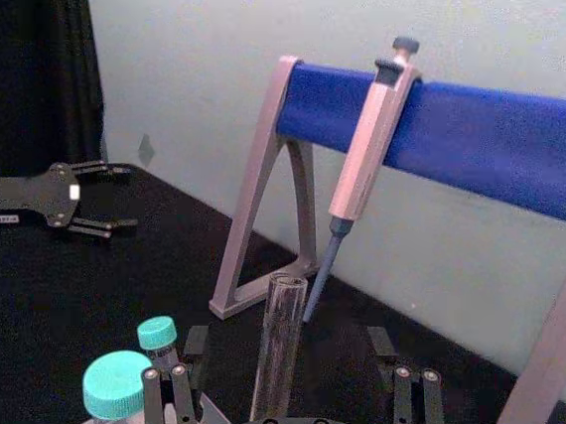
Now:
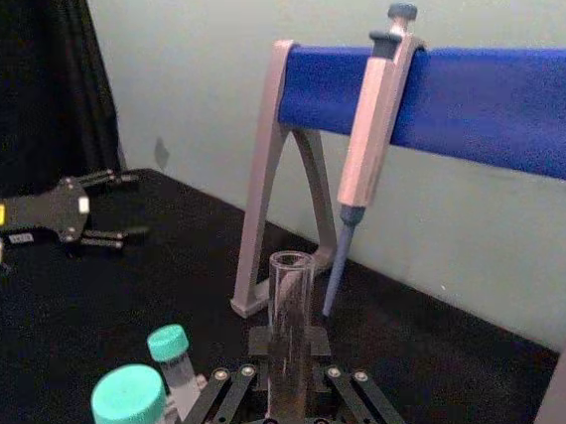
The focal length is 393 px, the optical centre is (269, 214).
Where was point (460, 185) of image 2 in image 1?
[439, 210]
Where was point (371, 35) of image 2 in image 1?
[377, 62]
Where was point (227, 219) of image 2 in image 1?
[210, 222]
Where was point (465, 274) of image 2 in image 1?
[435, 295]
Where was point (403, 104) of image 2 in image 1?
[398, 129]
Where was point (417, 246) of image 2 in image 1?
[393, 265]
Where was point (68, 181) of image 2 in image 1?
[59, 167]
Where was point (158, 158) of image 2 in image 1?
[142, 155]
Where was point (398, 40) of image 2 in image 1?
[400, 69]
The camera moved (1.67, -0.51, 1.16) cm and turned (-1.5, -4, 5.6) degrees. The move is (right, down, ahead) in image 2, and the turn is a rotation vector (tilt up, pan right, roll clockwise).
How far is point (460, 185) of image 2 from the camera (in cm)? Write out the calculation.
In image 1: (439, 210)
Lens distortion: small
With the camera's turn undone = (439, 210) rotated by (1.5, 4, -5.6) degrees = (471, 181)
Shift in x = 471 - 460 = 11 px
Pixels from centre = 471 - 269 = 202 px
Depth = (focal length * move right - pixels from centre * move ahead) / shift = (393 * 1.67 - 202 * 1.16) / 11 = (656.31 - 234.32) / 11 = 421.99 / 11 = 38.4 cm
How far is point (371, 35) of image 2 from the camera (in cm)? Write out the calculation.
In image 1: (377, 62)
Lens distortion: small
With the camera's turn undone = (377, 62) rotated by (1.5, 4, -5.6) degrees = (392, 35)
Shift in x = 392 - 371 = 21 px
Pixels from centre = 392 - 269 = 123 px
Depth = (focal length * move right - pixels from centre * move ahead) / shift = (393 * 1.67 - 123 * 1.16) / 21 = (656.31 - 142.68) / 21 = 513.63 / 21 = 24.5 cm
